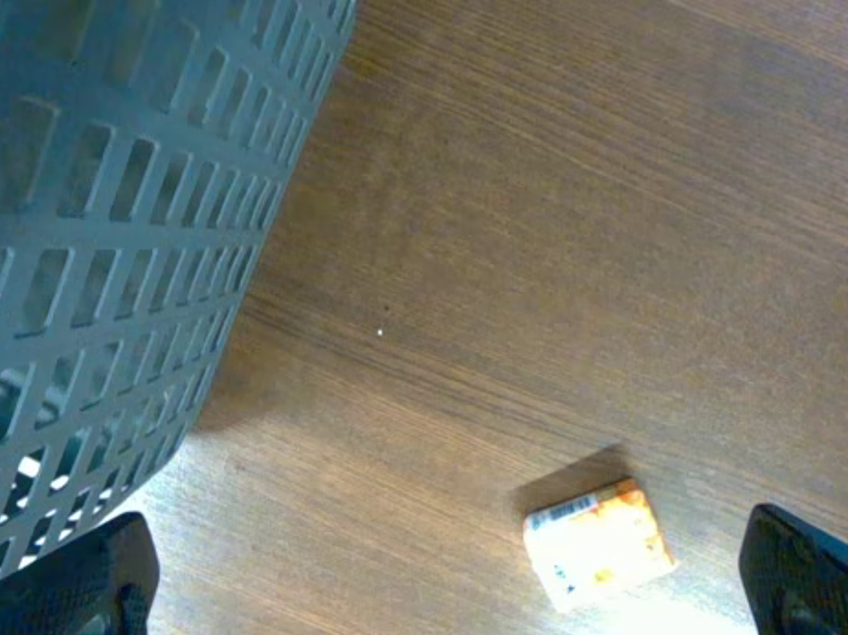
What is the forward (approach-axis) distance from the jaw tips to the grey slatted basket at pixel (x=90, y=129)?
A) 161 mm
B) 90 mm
B)

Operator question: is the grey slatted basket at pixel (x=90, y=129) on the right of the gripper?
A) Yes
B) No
B)

